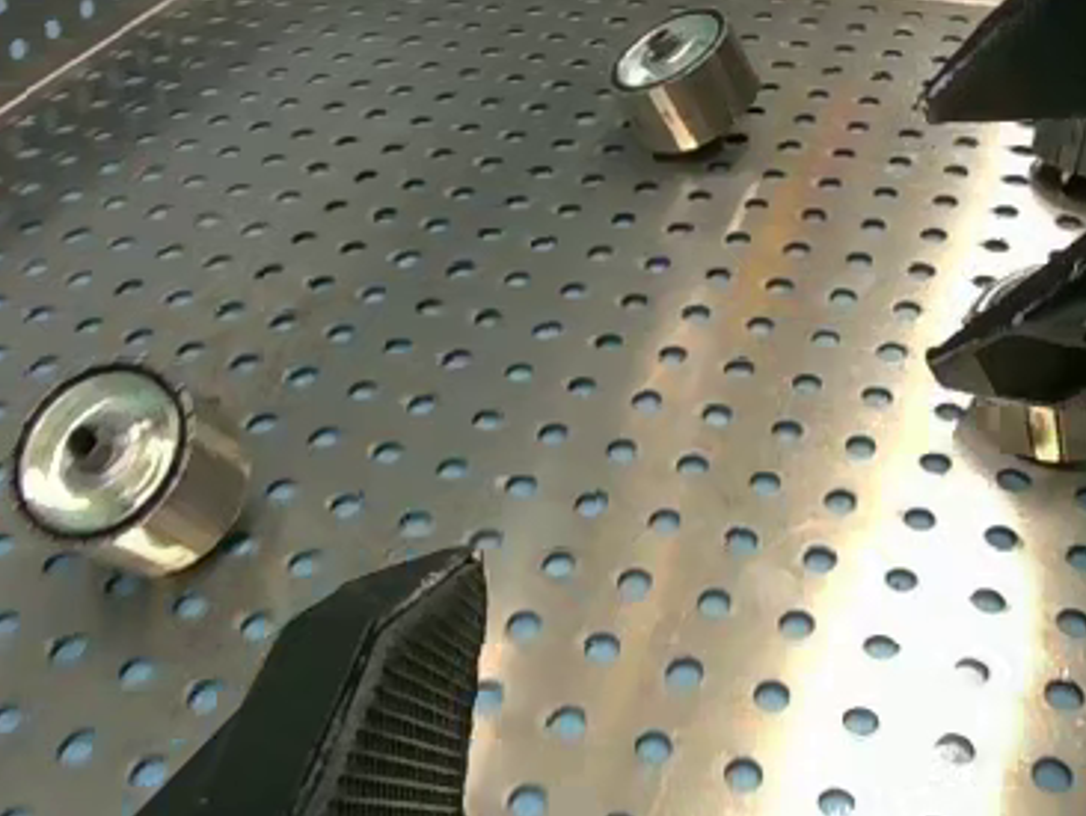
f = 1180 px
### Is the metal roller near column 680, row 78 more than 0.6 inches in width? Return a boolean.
True

